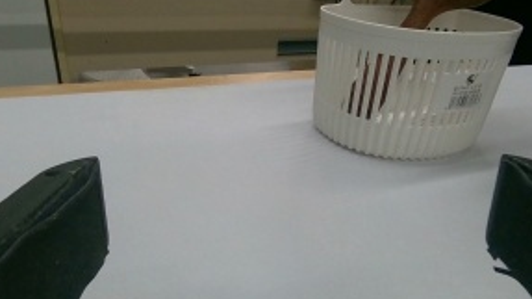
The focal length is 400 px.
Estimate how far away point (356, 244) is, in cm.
22.7
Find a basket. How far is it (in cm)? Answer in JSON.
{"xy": [406, 80], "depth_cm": 28.2}
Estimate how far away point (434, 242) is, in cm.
23.1
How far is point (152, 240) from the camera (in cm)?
21.9
